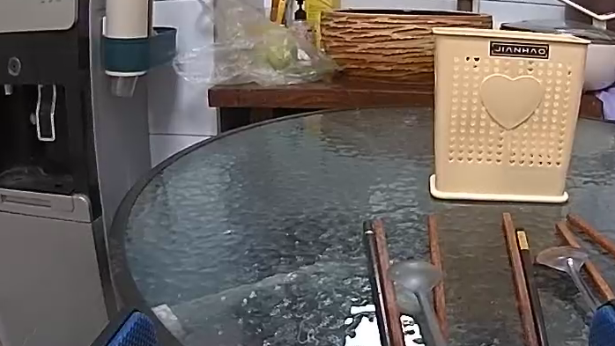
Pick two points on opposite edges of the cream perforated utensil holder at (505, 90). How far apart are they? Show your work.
Actual size: about 13.3 cm
Edge pixels: (434, 113), (577, 117)
Apparent size = sqrt((577 - 434)^2 + (117 - 113)^2) = 143 px
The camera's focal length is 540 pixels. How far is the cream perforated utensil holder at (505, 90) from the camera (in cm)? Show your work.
Depth = focal length * actual size / apparent size = 540 * 13.3 / 143 = 50.2 cm
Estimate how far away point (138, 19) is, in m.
0.87
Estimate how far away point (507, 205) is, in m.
0.49
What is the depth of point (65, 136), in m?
0.88
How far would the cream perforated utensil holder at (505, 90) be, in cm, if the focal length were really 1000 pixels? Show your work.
Depth = focal length * actual size / apparent size = 1000 * 13.3 / 143 = 93.0 cm
